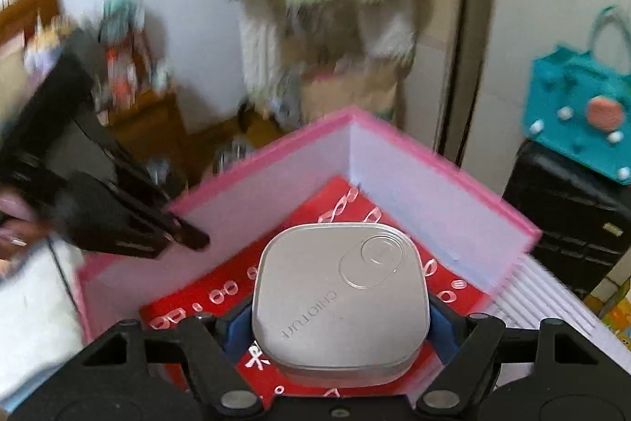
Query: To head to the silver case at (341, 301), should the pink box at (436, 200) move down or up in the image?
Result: down
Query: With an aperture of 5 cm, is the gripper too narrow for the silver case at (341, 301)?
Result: yes
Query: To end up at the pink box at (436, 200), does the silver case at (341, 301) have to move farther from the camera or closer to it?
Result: farther
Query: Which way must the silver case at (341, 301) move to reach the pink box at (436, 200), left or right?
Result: right
